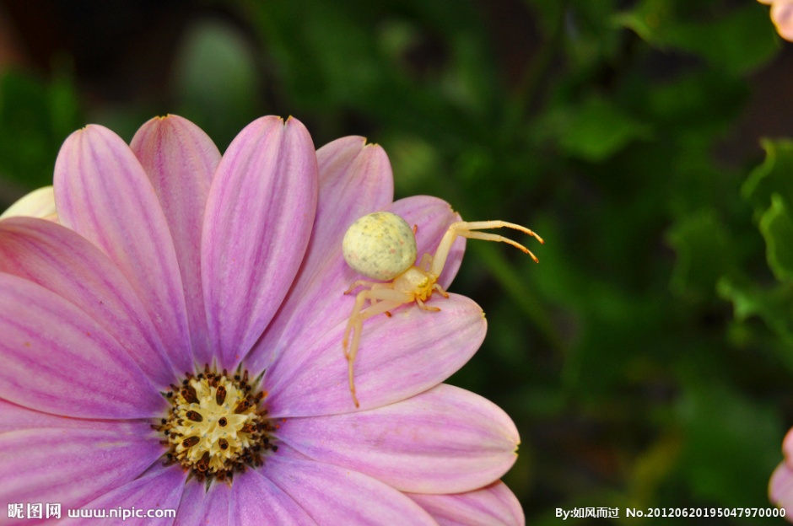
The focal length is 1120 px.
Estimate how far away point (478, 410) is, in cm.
10.2
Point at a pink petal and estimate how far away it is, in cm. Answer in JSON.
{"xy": [182, 201], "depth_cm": 10.7}
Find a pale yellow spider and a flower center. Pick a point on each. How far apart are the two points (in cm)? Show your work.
Pale yellow spider: at (399, 269), depth ≈ 10.3 cm
Flower center: at (216, 424), depth ≈ 11.6 cm
Offset in the image plane ≈ 2.5 cm
Depth offset = 11.6 - 10.3 = 1.3 cm
Distance = √(offset in the image plane² + depth offset²) = √(2.5² + 1.3²) = 2.8 cm
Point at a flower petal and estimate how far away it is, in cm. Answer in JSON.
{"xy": [256, 231], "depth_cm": 10.6}
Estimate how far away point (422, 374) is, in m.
0.103
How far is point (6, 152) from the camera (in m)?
0.143
